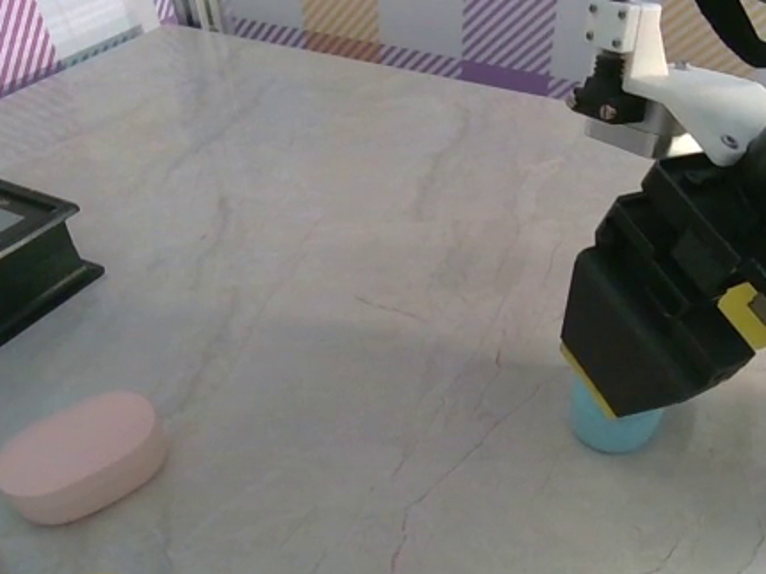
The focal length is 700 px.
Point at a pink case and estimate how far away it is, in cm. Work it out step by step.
Location: (91, 454)
Opposite edges: (58, 414), (104, 505)
Size in the image = sqrt((104 - 58)^2 + (505 - 414)^2) = 102 px
True size ≈ 4.2 cm
Depth = focal length * true size / size in the image = 700 * 4.2 / 102 = 28.8 cm
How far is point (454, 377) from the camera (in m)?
0.333
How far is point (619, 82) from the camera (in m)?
0.249
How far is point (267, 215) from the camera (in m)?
0.430
